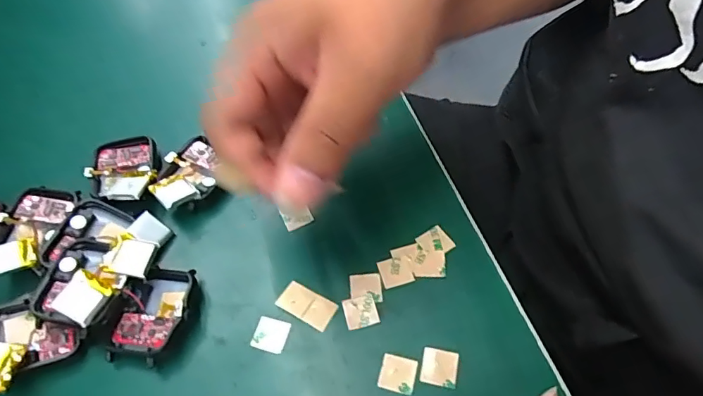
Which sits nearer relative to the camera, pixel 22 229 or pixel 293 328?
pixel 293 328

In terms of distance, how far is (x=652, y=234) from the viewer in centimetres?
22.2

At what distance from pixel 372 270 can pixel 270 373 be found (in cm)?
6.9

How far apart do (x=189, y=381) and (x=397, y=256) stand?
115 mm

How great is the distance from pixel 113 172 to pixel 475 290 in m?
0.220

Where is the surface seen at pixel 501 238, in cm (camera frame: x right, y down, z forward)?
(12.5, 3.4, 39.6)

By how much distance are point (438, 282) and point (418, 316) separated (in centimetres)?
2.0

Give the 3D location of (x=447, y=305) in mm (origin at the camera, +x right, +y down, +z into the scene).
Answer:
(46, 52, 228)

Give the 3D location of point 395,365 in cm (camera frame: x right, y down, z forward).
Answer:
(2.0, 7.5, 21.4)

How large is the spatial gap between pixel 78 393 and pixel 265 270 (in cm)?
10.0

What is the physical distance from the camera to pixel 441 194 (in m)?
0.263

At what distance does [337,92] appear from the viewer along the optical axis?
0.180 metres

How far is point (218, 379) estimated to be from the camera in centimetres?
21.7

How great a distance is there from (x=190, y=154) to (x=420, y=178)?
0.137 metres

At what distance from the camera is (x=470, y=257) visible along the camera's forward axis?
241 millimetres

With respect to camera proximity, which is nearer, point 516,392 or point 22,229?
point 516,392

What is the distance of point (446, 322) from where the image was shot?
22.3 centimetres

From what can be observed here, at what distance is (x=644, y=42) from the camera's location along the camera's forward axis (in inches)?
8.86

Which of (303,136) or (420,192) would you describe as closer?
(303,136)

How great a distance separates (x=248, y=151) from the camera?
193 millimetres

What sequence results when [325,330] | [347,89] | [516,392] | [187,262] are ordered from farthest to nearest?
[187,262]
[325,330]
[516,392]
[347,89]

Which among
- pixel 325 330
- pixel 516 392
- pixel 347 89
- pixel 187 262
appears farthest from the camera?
pixel 187 262

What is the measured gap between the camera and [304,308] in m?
0.233
